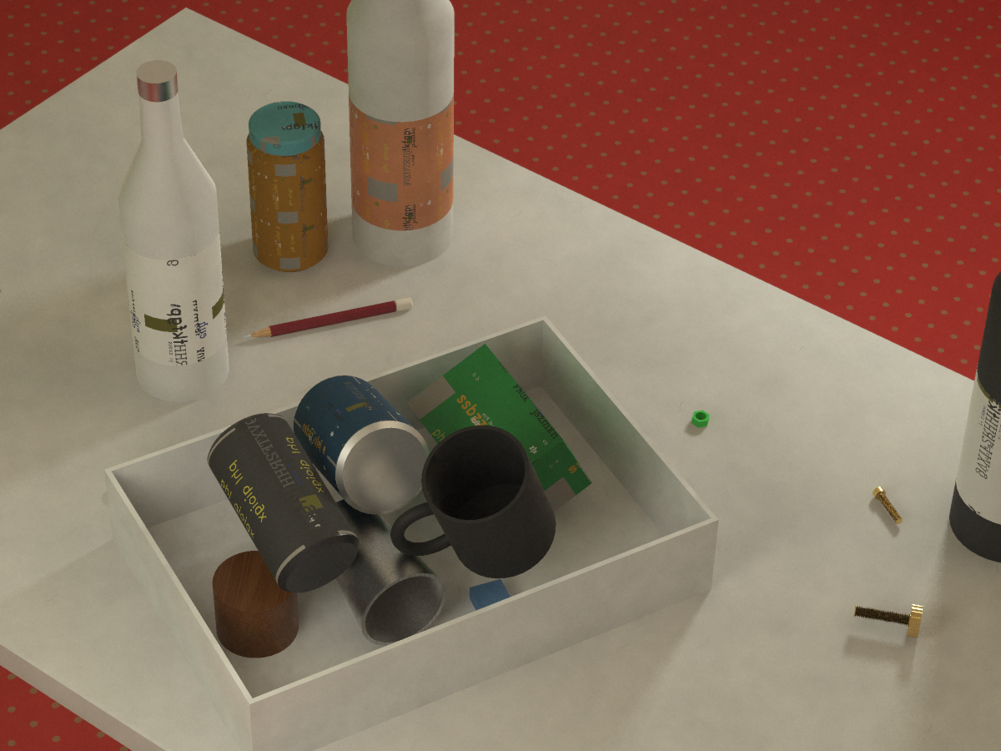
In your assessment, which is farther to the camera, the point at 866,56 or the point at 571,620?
the point at 866,56

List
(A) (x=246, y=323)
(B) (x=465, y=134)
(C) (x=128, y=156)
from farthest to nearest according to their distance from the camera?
(B) (x=465, y=134) > (C) (x=128, y=156) > (A) (x=246, y=323)

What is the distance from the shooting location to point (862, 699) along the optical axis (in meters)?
1.89

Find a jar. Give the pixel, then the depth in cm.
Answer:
[287,186], 216.4 cm

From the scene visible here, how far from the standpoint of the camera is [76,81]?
7.990 ft

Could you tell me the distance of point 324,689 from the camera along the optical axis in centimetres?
180.8

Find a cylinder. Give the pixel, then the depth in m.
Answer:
(253, 607), 1.873 m

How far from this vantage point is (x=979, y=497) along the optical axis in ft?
6.44

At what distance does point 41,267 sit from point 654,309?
52.8 cm

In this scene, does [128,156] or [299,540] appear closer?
[299,540]

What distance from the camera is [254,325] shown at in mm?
2183

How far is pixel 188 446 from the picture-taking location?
1968 millimetres

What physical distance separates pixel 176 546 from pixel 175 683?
136mm

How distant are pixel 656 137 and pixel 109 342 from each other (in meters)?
1.41

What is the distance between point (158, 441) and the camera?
2.08 metres

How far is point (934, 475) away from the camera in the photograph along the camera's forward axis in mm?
2063

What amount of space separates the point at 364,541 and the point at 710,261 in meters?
0.50

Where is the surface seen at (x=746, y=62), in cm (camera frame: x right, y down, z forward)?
(33.8, -43.1, 357.0)

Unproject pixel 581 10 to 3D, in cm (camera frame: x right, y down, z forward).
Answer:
(11.5, -51.4, 365.6)
